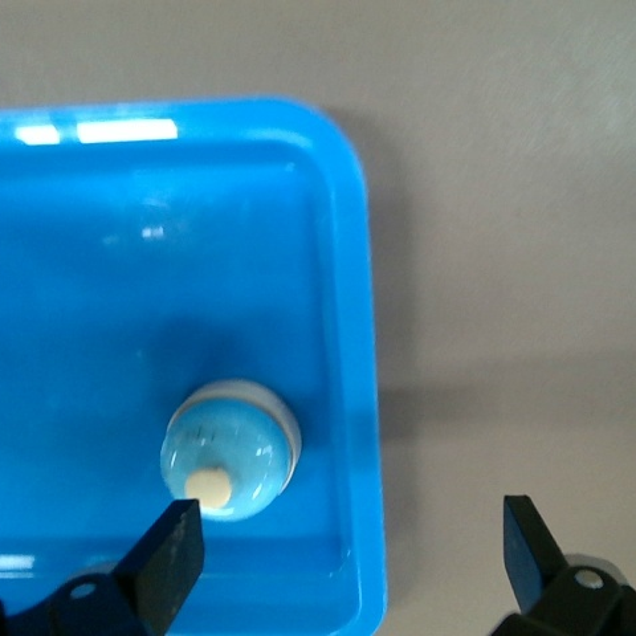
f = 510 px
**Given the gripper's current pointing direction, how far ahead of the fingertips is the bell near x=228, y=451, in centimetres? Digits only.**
5.7

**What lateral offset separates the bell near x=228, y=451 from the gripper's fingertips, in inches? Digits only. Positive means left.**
2.2

